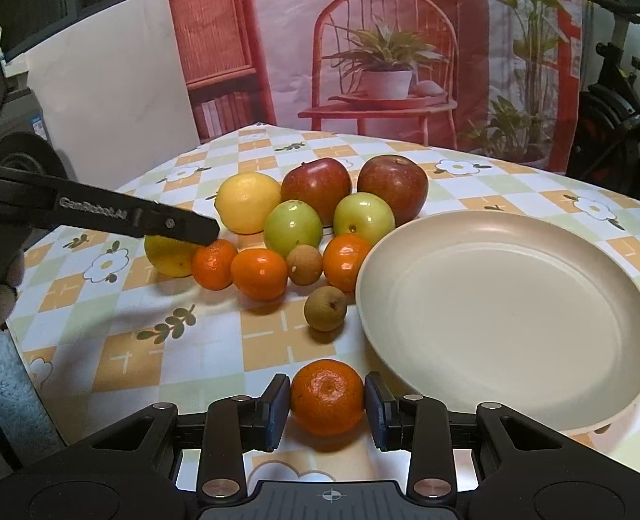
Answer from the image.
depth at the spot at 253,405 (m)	0.099
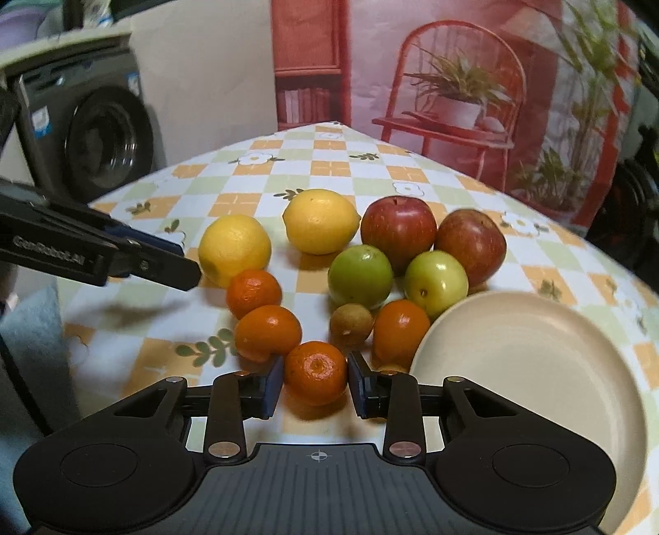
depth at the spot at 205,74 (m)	0.932
